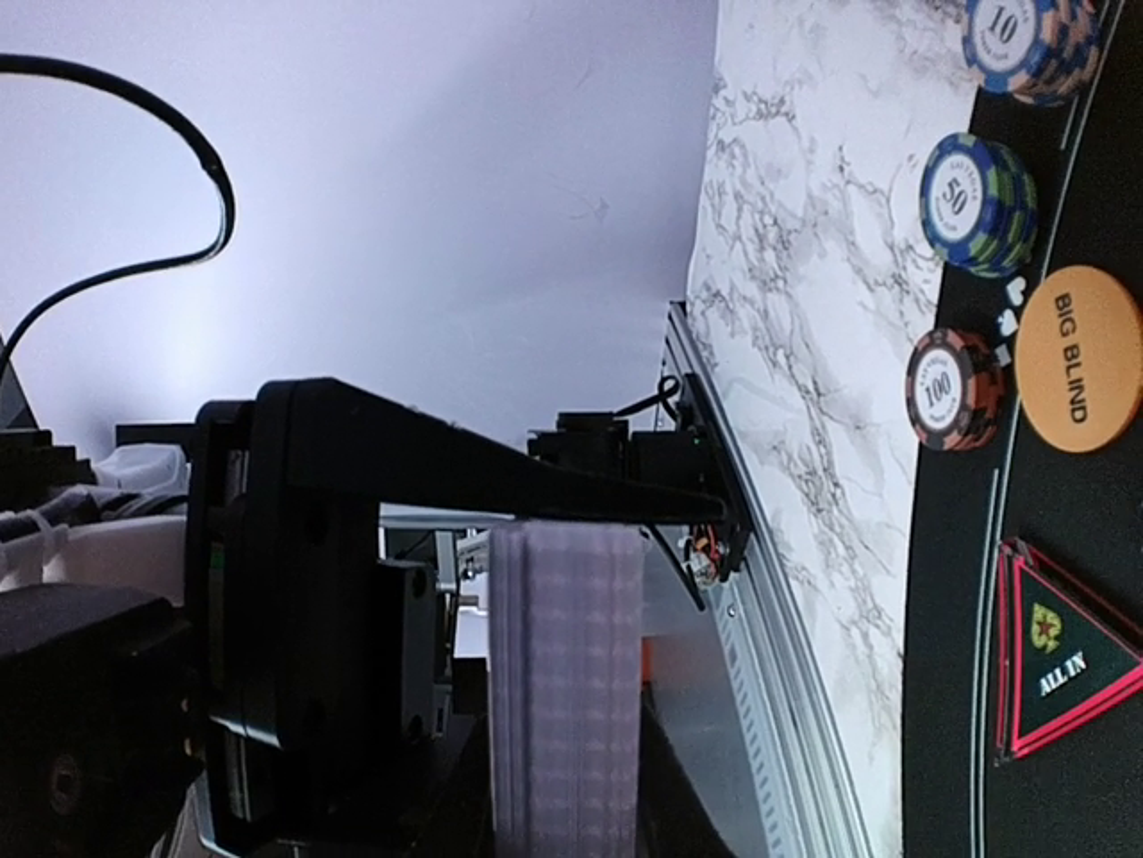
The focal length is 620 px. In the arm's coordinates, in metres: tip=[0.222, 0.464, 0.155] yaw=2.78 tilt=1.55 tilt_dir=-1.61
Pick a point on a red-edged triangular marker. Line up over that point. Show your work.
Red-edged triangular marker: pixel (1068, 665)
Going straight down, the gripper lands at: (1124, 651)
Error right in the picture ~ -0.016 m
Error up in the picture ~ 0.006 m, after correcting for the viewing angle (in raw pixels, the point is below the landing spot)
Picture right, in the arm's axes = (cos(yaw), sin(yaw)) = (cos(2.78), sin(2.78)) = (-0.935, 0.354)
Picture up, in the arm's axes = (-sin(yaw), cos(yaw)) = (-0.354, -0.935)
Move = error right * picture right + error up * picture up = -0.016 * (-0.935, 0.354) + 0.006 * (-0.354, -0.935) = (0.013, -0.011) m
New position = tip + move = (0.222, 0.464) + (0.013, -0.011) = (0.235, 0.453) m
Length of the move = sqrt(0.013**2 + (-0.011)**2) = 0.017 m
Lined up before moving (within 0.02 m)? 0.017 < 0.02, so yes
